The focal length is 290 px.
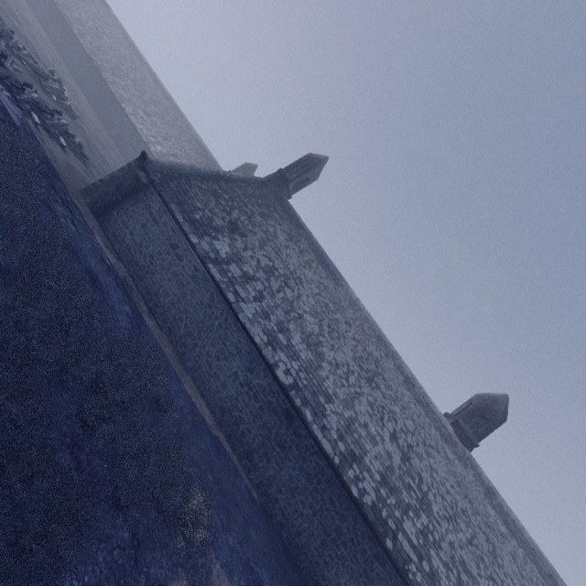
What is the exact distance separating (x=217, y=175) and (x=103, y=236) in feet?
22.2

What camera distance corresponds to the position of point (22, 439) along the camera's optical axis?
3.85m

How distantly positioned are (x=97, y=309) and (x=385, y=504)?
11.9m

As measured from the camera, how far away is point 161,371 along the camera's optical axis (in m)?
8.29

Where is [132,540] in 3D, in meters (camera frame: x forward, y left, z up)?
(4.83, 2.65, -4.08)

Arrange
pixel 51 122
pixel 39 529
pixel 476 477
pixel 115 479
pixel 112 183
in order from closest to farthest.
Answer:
pixel 39 529 < pixel 115 479 < pixel 112 183 < pixel 51 122 < pixel 476 477

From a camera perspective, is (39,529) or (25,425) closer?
(39,529)

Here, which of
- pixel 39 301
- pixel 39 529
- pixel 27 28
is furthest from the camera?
pixel 27 28

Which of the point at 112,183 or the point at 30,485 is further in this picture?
the point at 112,183

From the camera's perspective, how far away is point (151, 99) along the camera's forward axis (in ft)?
122

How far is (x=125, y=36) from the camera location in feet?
139

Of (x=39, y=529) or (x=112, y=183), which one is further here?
(x=112, y=183)

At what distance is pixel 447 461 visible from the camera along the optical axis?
602 inches

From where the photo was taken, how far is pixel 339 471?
10.6m

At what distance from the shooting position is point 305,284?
51.5 feet

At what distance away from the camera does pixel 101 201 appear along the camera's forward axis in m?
12.5

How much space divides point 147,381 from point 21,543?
14.5 feet

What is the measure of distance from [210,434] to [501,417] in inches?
663

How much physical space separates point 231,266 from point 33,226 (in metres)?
6.87

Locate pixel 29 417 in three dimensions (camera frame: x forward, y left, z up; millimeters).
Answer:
(4242, 3811, -1796)

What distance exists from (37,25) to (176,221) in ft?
133

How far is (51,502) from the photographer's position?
373 centimetres

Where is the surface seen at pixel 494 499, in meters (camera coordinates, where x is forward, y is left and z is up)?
(16.03, -11.05, -11.30)
